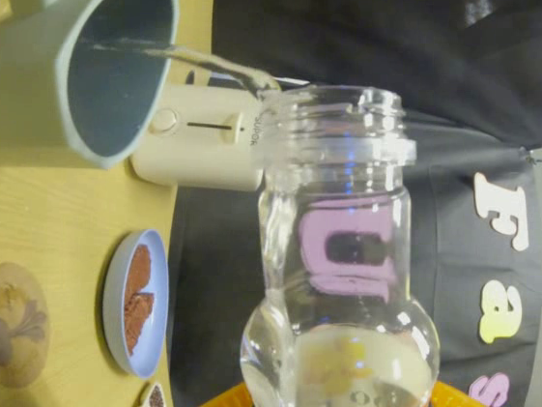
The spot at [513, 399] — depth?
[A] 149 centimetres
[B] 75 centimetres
[B] 75 centimetres
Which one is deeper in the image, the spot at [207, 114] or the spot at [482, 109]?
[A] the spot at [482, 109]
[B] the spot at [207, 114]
[A] the spot at [482, 109]
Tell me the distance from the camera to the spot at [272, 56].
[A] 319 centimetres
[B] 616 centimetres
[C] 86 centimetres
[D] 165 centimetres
[C] 86 centimetres
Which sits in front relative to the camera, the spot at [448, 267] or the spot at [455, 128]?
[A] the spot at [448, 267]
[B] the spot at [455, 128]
[A] the spot at [448, 267]
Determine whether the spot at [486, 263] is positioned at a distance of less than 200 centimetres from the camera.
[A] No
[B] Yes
[B] Yes
